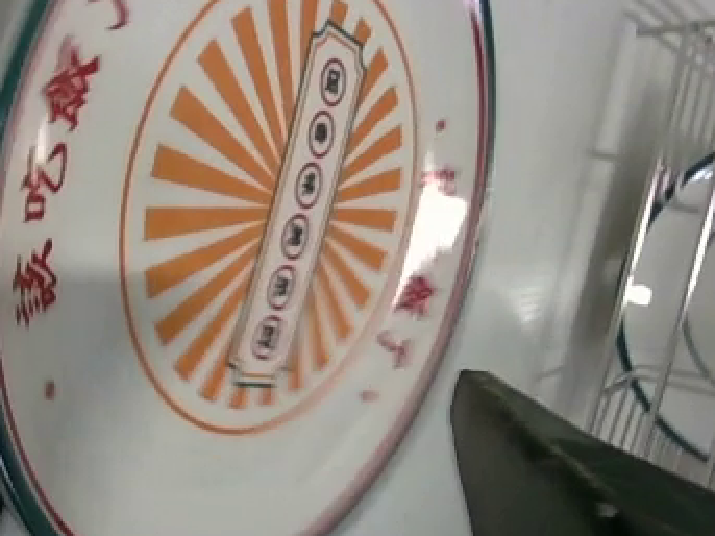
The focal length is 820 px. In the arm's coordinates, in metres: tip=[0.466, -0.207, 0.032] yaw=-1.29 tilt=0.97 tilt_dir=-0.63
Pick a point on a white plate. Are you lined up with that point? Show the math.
White plate: at (234, 153)
Where the gripper would land if it went straight down: (160, 362)
Offset right in the image ≈ 0.022 m
Offset up in the image ≈ 0.039 m
Image right, in the arm's axes = (cos(yaw), sin(yaw)) = (cos(-1.29), sin(-1.29)) = (0.277, -0.961)
Image up, in the arm's axes = (-sin(yaw), cos(yaw)) = (0.961, 0.277)
Move = offset right × image right + offset up × image up = 0.022 × (0.277, -0.961) + 0.039 × (0.961, 0.277) = (0.044, -0.010) m
Target = tip + move = (0.466, -0.207) + (0.044, -0.010) = (0.510, -0.217) m
Distance to move = √(0.044² + (-0.010)²) = 0.045 m
Lined up (within 0.02 m)? 0.045 ≥ 0.02, so no
